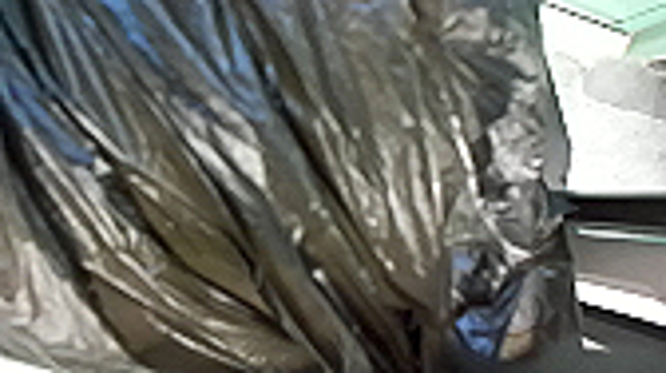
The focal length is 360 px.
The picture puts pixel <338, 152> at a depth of 14 centimetres.
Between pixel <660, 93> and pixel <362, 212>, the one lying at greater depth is pixel <660, 93>.
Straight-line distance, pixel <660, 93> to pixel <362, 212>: 162 centimetres.
